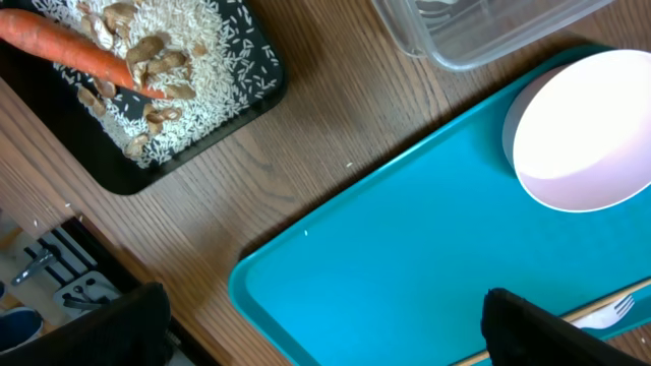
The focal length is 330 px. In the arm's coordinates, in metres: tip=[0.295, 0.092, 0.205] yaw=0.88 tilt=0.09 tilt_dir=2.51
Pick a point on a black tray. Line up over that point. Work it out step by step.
Black tray: at (27, 72)
Going straight down, the gripper lands at: (327, 135)
Error right in the picture ~ -0.251 m
Error up in the picture ~ 0.051 m
Picture right, in the arm's axes = (cos(yaw), sin(yaw)) = (cos(0.88), sin(0.88)) = (0.637, 0.771)
Picture up, in the arm's axes = (-sin(yaw), cos(yaw)) = (-0.771, 0.637)
Move = error right * picture right + error up * picture up = -0.251 * (0.637, 0.771) + 0.051 * (-0.771, 0.637) = (-0.199, -0.161) m
Target = tip + move = (0.295, 0.092) + (-0.199, -0.161) = (0.096, -0.069) m
Distance to move = sqrt((-0.199)**2 + (-0.161)**2) = 0.256 m
Lined up already (within 0.02 m)? 0.256 >= 0.02, so no
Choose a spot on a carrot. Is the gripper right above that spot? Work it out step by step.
Carrot: at (44, 39)
Going straight down, the gripper lands at: (327, 135)
Error right in the picture ~ -0.215 m
Error up in the picture ~ 0.077 m
Picture right, in the arm's axes = (cos(yaw), sin(yaw)) = (cos(0.88), sin(0.88)) = (0.637, 0.771)
Picture up, in the arm's axes = (-sin(yaw), cos(yaw)) = (-0.771, 0.637)
Move = error right * picture right + error up * picture up = -0.215 * (0.637, 0.771) + 0.077 * (-0.771, 0.637) = (-0.196, -0.117) m
Target = tip + move = (0.295, 0.092) + (-0.196, -0.117) = (0.099, -0.025) m
Distance to move = sqrt((-0.196)**2 + (-0.117)**2) = 0.228 m
Lined up (within 0.02 m)? 0.228 >= 0.02, so no
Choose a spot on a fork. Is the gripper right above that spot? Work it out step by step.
Fork: at (604, 318)
Going straight down, the gripper lands at: (327, 135)
Error right in the picture ~ 0.299 m
Error up in the picture ~ -0.190 m
Picture right, in the arm's axes = (cos(yaw), sin(yaw)) = (cos(0.88), sin(0.88)) = (0.637, 0.771)
Picture up, in the arm's axes = (-sin(yaw), cos(yaw)) = (-0.771, 0.637)
Move = error right * picture right + error up * picture up = 0.299 * (0.637, 0.771) + (-0.190) * (-0.771, 0.637) = (0.337, 0.109) m
Target = tip + move = (0.295, 0.092) + (0.337, 0.109) = (0.632, 0.201) m
Distance to move = sqrt(0.337**2 + 0.109**2) = 0.354 m
Lined up (within 0.02 m)? 0.354 >= 0.02, so no
